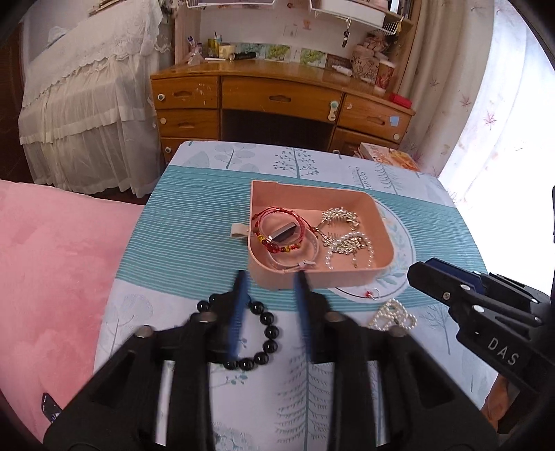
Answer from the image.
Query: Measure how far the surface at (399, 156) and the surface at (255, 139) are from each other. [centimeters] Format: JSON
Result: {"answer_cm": 74.4}
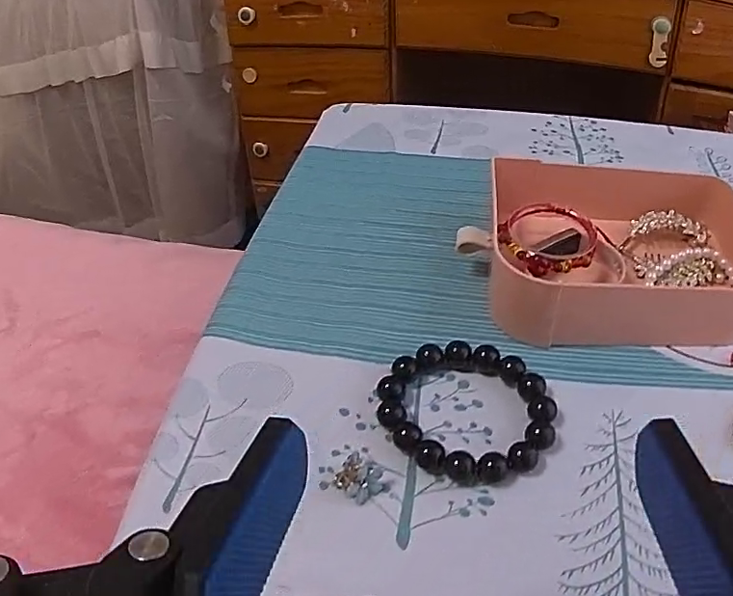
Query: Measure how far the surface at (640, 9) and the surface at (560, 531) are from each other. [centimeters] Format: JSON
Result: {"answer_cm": 103.0}
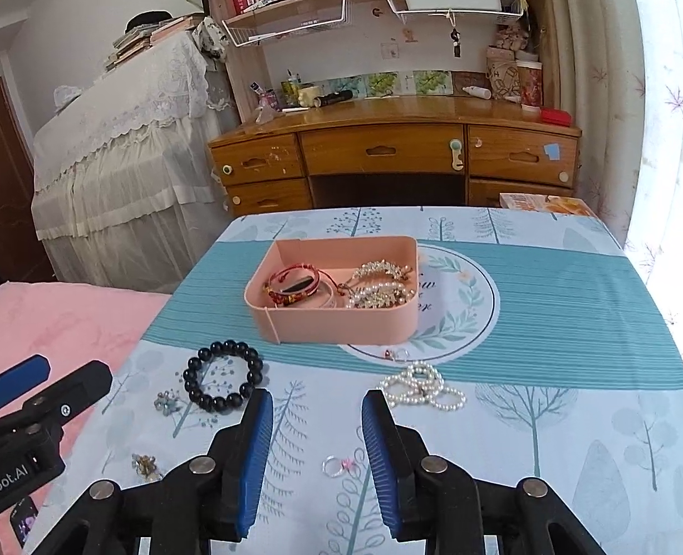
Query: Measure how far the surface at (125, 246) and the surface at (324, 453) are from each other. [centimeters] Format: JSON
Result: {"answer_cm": 180.3}
